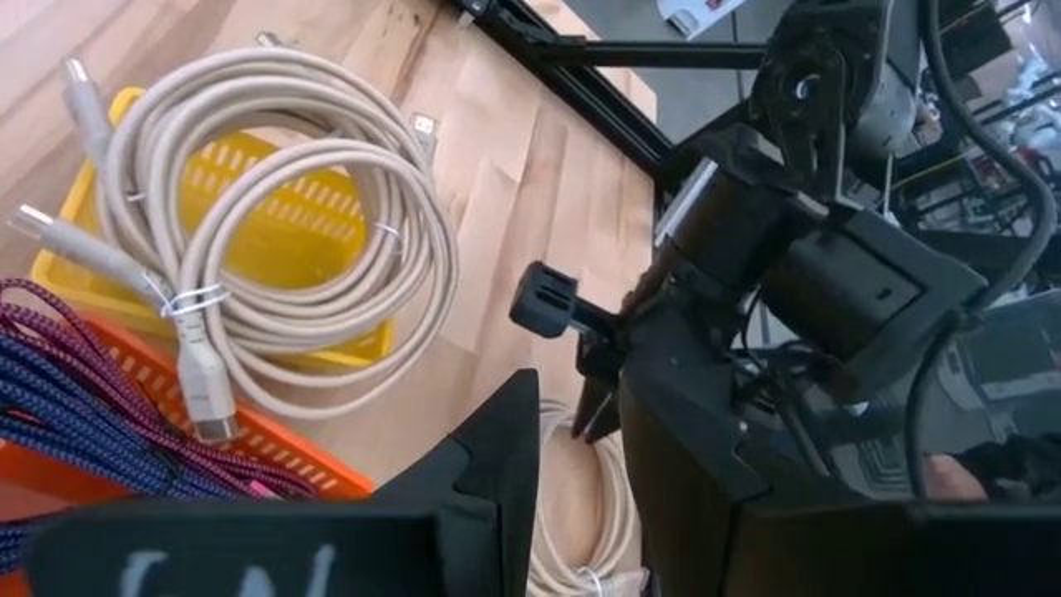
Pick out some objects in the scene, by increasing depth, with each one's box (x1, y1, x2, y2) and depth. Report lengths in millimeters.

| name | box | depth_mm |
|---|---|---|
| blue braided cable | [0, 337, 227, 496] | 189 |
| blue braided cable | [0, 418, 216, 498] | 189 |
| blue braided cable | [0, 355, 172, 494] | 189 |
| purple braided cable | [0, 279, 313, 496] | 198 |
| orange plastic basket | [0, 315, 373, 597] | 227 |
| beige coiled cable | [98, 48, 458, 420] | 272 |
| yellow plastic basket | [31, 88, 393, 368] | 338 |

